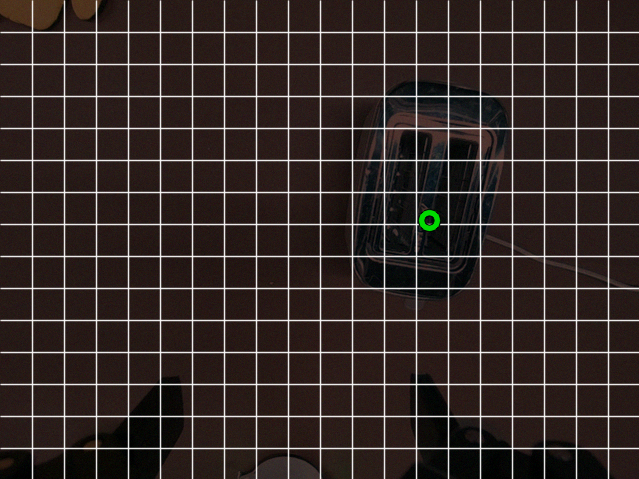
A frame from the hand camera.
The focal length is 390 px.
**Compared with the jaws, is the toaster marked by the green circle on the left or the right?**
right

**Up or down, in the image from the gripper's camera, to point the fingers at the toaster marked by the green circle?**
up

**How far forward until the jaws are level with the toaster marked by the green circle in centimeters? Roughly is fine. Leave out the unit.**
28

